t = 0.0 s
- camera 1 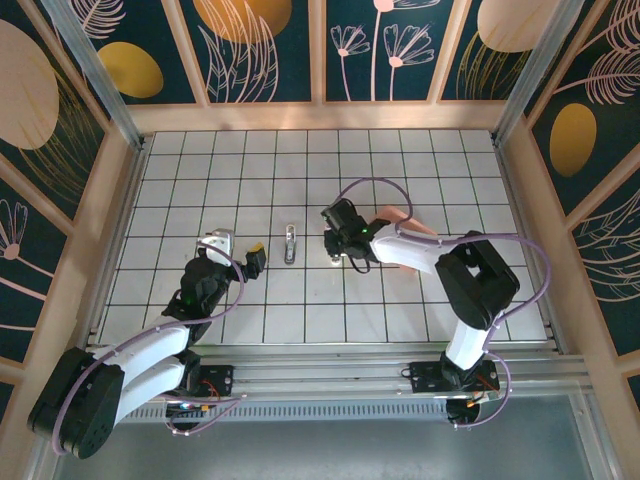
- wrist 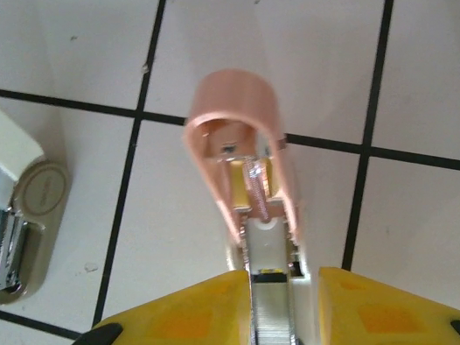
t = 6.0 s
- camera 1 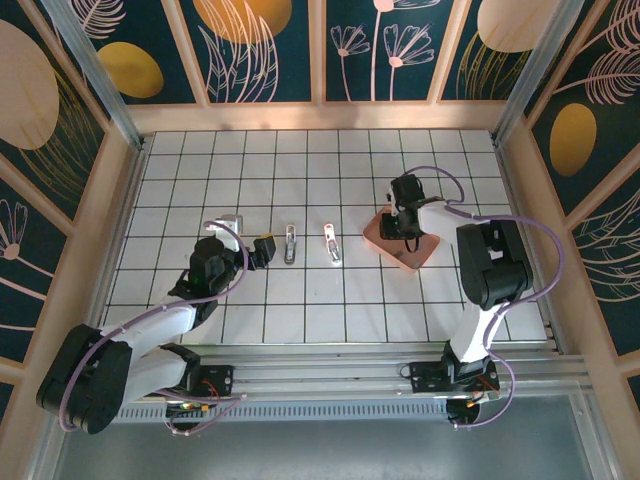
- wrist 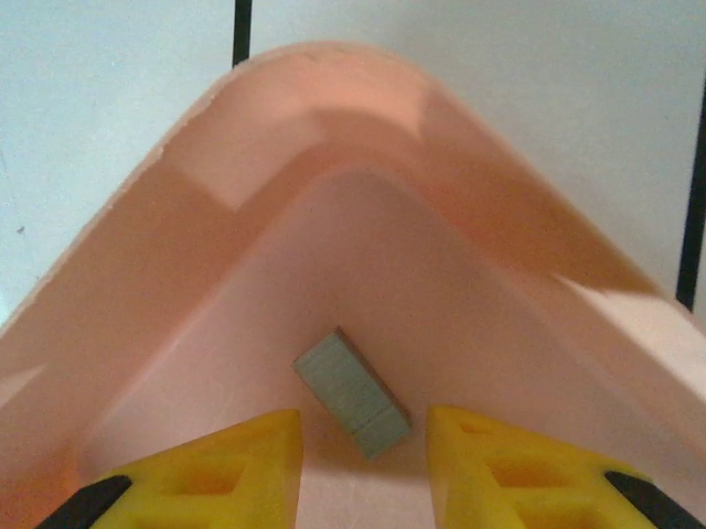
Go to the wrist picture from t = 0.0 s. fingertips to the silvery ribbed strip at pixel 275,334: 4 cm
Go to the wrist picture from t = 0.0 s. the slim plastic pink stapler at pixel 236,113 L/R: left
